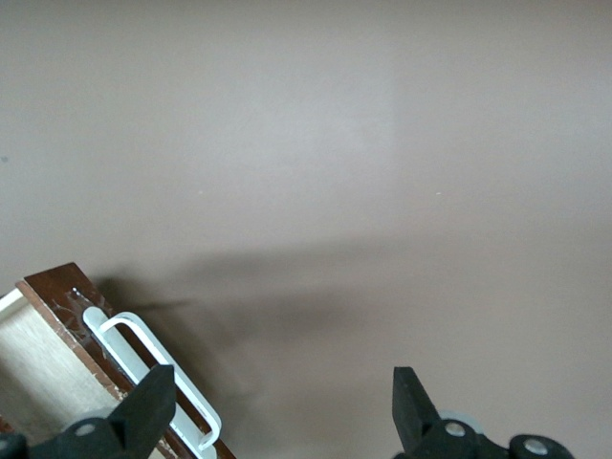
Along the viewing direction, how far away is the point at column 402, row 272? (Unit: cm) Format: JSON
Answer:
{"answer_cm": 54.8}
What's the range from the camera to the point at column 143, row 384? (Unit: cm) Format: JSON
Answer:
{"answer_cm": 12.7}
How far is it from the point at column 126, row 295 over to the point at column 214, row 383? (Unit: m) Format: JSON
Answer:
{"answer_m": 0.192}
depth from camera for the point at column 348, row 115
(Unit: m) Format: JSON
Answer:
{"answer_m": 0.513}
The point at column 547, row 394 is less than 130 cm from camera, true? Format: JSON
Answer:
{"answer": true}
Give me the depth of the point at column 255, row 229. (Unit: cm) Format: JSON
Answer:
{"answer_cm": 54.1}
